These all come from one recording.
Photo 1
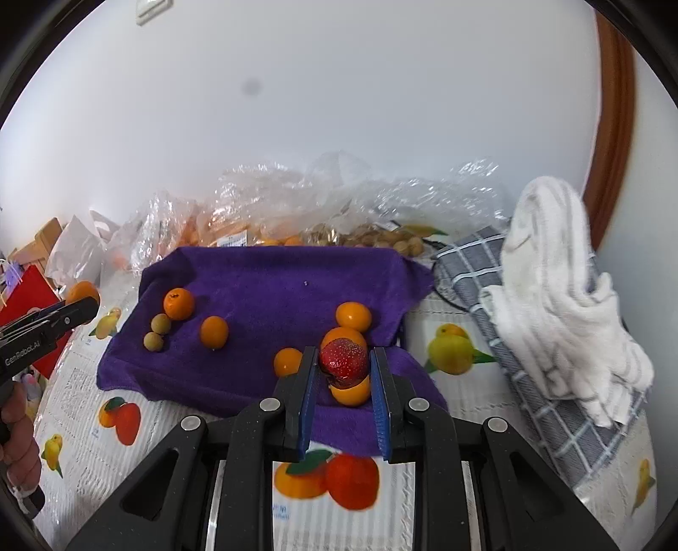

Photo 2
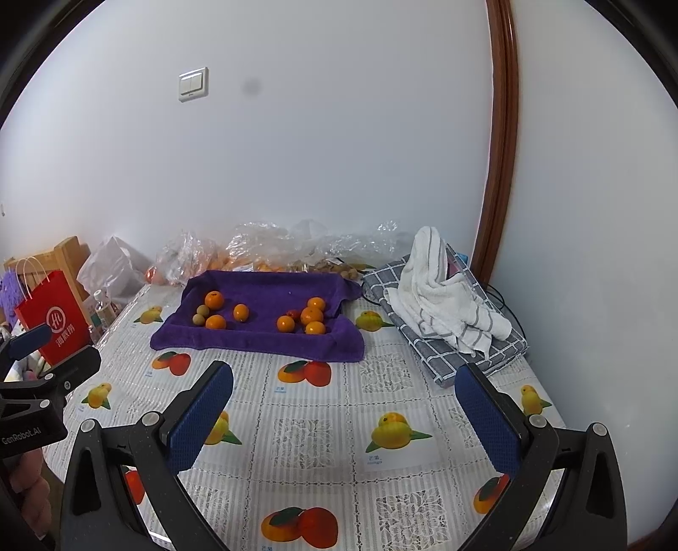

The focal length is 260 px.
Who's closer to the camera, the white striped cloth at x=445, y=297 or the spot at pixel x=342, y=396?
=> the spot at pixel x=342, y=396
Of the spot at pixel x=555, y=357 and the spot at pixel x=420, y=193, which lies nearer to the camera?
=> the spot at pixel x=555, y=357
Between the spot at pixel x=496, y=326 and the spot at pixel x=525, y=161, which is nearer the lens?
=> the spot at pixel x=496, y=326
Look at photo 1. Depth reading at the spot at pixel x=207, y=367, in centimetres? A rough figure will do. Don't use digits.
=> twenty-four centimetres
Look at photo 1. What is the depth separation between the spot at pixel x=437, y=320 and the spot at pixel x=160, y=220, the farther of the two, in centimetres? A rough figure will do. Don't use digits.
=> eight centimetres
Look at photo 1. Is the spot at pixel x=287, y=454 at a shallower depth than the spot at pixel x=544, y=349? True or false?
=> true
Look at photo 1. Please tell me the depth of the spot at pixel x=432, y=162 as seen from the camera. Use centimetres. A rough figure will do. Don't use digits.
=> thirty-five centimetres
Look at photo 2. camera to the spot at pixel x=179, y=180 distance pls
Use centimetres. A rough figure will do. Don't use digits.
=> fifty-seven centimetres
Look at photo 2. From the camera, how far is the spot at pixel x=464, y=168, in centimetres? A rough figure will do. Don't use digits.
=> fifty-eight centimetres
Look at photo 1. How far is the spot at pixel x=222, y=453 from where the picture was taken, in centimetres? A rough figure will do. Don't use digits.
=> six centimetres
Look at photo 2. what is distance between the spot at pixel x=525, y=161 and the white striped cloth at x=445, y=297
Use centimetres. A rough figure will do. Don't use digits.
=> forty-two centimetres
